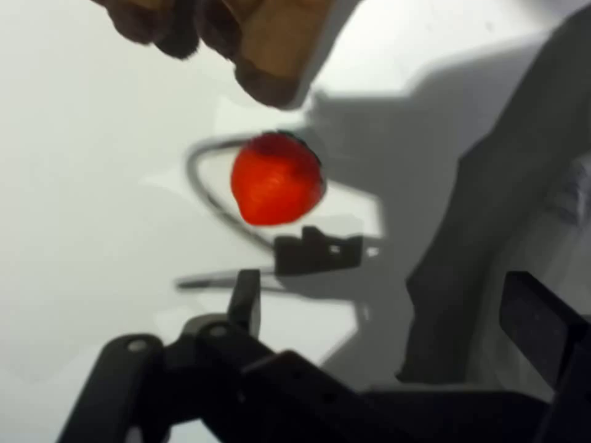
Q1. For this image, determine the depth of the spot at [31, 158]. No need to be exact.
A1. ~27 cm

Q2. Need the closer of the spot at [305, 111] and the spot at [201, 341] to the camera.
A2. the spot at [201, 341]

Q3. how far is it the spot at [31, 158] to the spot at [399, 297]
No need to be exact.
A3. ~23 cm

Q4. how far away is the spot at [399, 297] from the camera in this shot
No need to be exact.
A4. ~27 cm

